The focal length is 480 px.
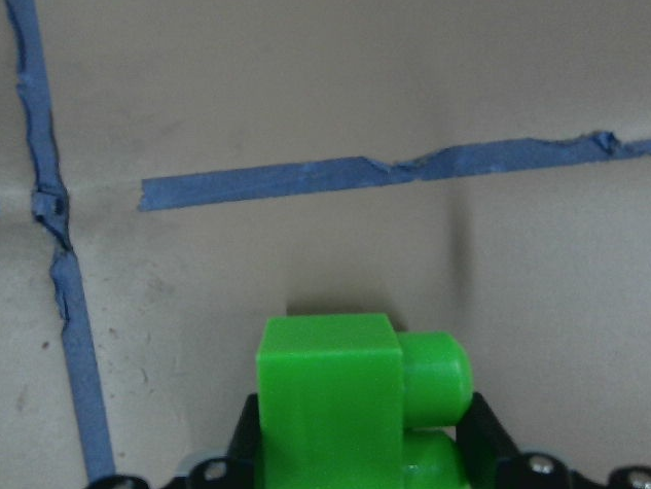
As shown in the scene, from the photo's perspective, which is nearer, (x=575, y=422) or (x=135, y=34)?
(x=135, y=34)

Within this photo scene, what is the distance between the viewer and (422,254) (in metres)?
0.158

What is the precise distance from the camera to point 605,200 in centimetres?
15.7

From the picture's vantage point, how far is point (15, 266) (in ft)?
0.514

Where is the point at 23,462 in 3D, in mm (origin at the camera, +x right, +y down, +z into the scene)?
(-106, 76, 166)

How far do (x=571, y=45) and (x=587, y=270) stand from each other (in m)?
0.073

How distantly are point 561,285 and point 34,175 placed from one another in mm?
176

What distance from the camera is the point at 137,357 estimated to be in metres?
0.162

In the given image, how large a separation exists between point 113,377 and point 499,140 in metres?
0.150

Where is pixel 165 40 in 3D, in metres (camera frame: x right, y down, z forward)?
(-0.049, -0.063, 0.148)

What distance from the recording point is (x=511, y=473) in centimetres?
11.0

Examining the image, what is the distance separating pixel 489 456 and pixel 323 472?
44mm

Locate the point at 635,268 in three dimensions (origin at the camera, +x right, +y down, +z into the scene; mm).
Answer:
(104, 8, 160)

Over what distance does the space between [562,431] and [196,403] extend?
12.8cm

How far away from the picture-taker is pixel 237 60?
0.488ft

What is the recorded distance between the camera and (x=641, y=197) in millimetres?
157

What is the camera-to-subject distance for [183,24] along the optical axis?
14.7 cm

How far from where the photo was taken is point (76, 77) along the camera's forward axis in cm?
14.9

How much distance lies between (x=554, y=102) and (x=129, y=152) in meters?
0.136
